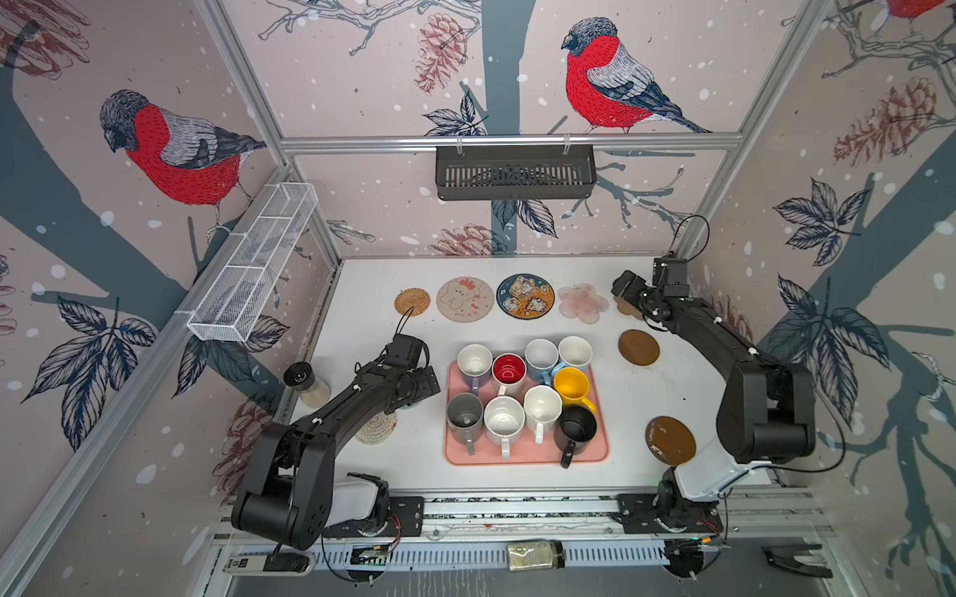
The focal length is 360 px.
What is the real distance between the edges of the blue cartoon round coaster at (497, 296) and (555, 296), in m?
0.182
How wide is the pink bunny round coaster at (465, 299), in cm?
17.7
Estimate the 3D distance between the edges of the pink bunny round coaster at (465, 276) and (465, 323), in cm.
16.6
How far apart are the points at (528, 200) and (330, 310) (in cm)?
69.6
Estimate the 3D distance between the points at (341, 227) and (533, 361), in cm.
75.5
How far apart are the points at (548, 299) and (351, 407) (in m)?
0.715
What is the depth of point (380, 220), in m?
1.173
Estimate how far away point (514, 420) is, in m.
0.865
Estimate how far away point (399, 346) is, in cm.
72.6
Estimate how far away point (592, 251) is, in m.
1.273
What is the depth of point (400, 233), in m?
1.215
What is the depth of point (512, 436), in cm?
76.4
